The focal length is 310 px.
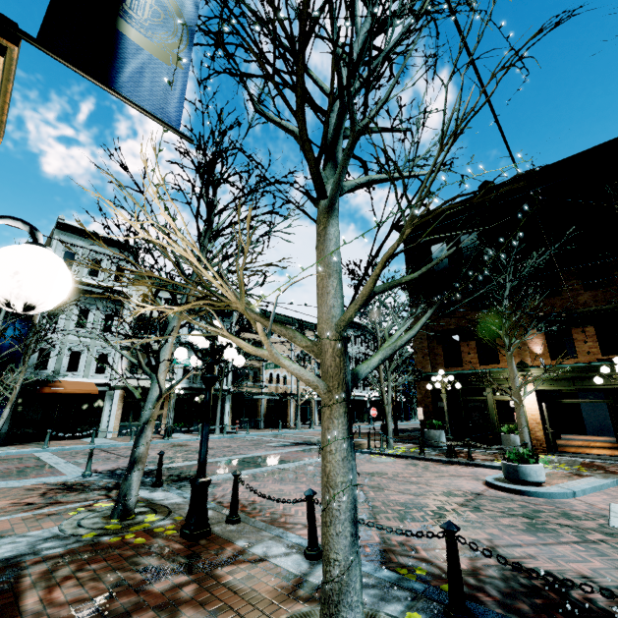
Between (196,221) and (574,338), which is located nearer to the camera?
(196,221)

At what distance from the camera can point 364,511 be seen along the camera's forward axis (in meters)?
6.96

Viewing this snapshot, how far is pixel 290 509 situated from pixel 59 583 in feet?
14.1

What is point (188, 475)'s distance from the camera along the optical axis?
10438 mm

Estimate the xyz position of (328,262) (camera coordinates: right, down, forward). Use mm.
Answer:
(202, -476, 3256)

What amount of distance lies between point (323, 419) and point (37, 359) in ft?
78.0

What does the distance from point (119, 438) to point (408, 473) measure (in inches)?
740

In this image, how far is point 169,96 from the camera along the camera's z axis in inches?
84.6

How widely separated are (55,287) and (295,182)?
14.5 feet

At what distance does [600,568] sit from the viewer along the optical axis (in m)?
4.57

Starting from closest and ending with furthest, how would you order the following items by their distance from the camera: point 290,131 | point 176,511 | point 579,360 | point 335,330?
1. point 335,330
2. point 290,131
3. point 176,511
4. point 579,360

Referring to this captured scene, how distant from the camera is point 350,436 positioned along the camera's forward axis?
2.87 m

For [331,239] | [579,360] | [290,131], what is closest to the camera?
[331,239]

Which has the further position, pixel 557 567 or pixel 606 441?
pixel 606 441

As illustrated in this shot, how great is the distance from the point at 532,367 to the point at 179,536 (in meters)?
16.3

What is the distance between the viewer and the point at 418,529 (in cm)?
598

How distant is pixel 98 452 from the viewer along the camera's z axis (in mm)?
15377

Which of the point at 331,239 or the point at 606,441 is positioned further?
the point at 606,441

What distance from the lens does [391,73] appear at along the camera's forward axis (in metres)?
6.05

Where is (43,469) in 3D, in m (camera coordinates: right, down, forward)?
(-9.53, 5.76, 11.25)

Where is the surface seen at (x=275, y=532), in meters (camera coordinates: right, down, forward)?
(-0.57, 3.82, 5.38)

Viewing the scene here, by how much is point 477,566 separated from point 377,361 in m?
3.88

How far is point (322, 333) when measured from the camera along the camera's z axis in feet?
10.3
